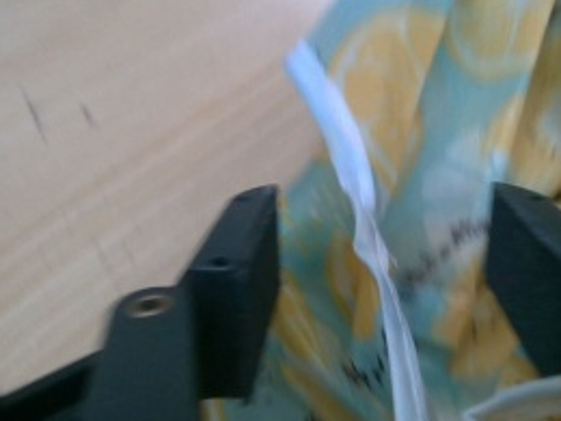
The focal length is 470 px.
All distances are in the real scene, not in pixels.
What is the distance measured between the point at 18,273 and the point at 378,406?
0.485 feet

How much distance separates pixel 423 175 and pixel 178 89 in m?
0.135

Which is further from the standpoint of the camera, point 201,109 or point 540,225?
point 201,109

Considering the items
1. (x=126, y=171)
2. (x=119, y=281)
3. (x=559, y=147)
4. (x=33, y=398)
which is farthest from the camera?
(x=126, y=171)

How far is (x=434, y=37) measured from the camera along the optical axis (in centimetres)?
13.2

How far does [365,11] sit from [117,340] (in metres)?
0.114

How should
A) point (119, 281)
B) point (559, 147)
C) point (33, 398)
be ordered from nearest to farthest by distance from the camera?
point (33, 398), point (559, 147), point (119, 281)

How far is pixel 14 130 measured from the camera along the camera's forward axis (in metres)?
0.230

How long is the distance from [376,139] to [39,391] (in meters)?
0.084

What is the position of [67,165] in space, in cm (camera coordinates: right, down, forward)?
(-9.1, -2.0, 21.3)

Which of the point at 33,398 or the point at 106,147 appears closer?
the point at 33,398

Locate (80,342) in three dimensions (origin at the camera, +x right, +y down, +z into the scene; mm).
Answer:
(-68, 46, 173)

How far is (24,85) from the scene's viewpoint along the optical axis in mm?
244

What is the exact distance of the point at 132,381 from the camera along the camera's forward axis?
2.21 inches

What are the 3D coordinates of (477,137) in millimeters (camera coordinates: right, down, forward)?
(56, -21, 126)

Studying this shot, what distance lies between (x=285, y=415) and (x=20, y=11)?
0.865 feet

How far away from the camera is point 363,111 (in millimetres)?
116

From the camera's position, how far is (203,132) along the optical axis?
20.6cm

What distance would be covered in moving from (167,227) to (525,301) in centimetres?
13.9

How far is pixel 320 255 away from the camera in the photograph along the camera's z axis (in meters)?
0.127

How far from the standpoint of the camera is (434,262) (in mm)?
113

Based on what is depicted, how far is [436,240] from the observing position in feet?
0.371

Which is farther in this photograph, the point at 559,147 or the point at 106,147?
the point at 106,147
